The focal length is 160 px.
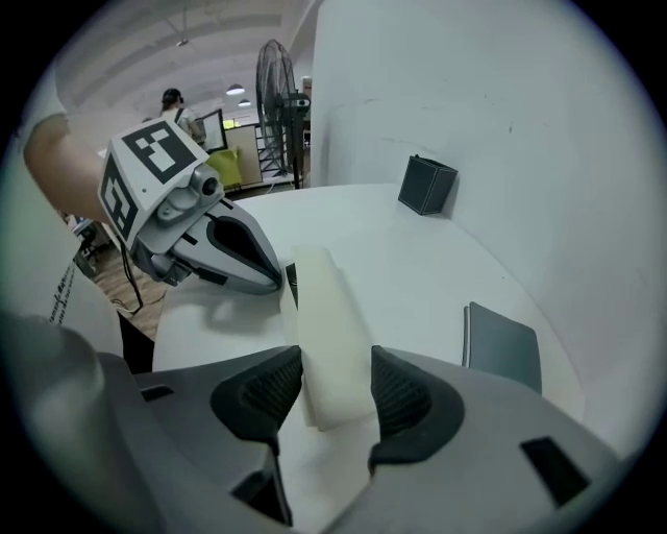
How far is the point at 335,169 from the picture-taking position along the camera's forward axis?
39.53 inches

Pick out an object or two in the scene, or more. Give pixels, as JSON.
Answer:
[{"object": "floor fan", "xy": [274, 94]}]

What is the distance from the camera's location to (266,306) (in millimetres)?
178

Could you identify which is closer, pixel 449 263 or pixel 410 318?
pixel 410 318

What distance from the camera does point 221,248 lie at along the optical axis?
0.128m

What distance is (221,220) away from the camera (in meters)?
0.138

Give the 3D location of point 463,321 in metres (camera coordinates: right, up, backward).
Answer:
(0.169, -0.070, -0.169)

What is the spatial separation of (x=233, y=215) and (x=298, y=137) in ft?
3.688

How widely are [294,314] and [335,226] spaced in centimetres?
19.2

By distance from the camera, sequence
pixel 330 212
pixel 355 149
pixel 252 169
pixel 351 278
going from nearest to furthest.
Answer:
pixel 351 278, pixel 330 212, pixel 355 149, pixel 252 169

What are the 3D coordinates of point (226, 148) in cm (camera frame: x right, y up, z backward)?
(-138.2, 153.8, -149.0)

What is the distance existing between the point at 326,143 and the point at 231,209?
1.240 metres

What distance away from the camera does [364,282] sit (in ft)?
0.686

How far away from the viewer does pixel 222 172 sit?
5.612 ft

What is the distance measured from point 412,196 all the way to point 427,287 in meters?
0.258

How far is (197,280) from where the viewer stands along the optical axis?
0.195m

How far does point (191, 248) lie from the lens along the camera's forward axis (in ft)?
0.347

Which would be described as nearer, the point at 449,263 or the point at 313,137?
the point at 449,263
